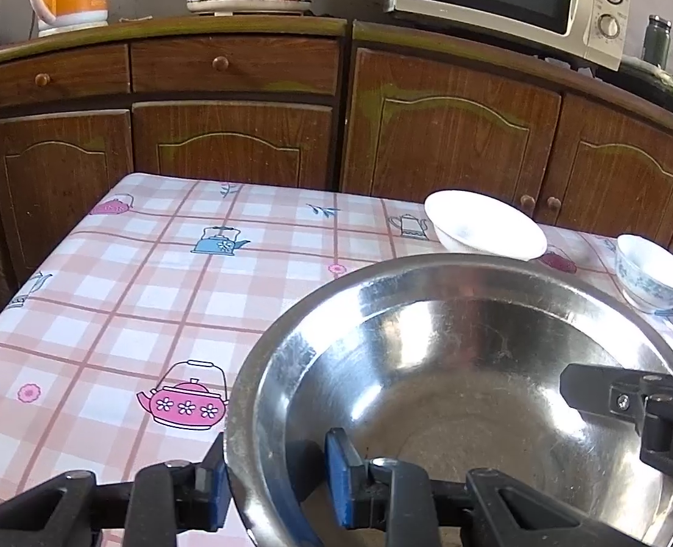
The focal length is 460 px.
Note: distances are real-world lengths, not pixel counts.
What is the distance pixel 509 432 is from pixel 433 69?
678mm

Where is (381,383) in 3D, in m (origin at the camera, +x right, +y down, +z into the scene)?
(0.019, 0.045, 0.184)

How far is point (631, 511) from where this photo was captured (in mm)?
127

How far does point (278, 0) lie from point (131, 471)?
34.06 inches

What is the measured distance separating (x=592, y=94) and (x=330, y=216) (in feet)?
1.819

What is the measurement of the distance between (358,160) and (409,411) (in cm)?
66.7

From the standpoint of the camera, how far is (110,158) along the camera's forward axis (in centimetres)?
78.4

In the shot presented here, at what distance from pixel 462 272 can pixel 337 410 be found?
3.13 inches

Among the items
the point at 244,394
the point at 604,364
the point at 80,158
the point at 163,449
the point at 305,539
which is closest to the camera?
the point at 305,539

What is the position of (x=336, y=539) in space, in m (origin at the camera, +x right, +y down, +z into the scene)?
(0.002, 0.086, 0.131)

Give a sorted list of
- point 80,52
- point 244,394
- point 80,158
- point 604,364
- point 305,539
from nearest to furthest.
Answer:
point 305,539 → point 244,394 → point 604,364 → point 80,52 → point 80,158

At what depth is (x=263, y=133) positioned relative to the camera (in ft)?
2.563

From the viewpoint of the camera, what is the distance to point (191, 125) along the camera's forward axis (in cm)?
76.9

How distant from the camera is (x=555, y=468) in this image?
0.518ft

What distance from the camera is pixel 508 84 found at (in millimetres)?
707

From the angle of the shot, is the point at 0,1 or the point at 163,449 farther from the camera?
the point at 0,1

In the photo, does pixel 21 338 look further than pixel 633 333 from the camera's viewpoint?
Yes

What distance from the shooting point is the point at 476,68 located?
0.699m

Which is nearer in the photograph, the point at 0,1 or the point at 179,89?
the point at 179,89

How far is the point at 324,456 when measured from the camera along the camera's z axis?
14.4 cm

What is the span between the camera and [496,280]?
0.191m

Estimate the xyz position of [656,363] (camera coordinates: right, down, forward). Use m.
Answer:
(0.126, 0.029, 0.143)

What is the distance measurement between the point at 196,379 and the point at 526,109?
2.316ft
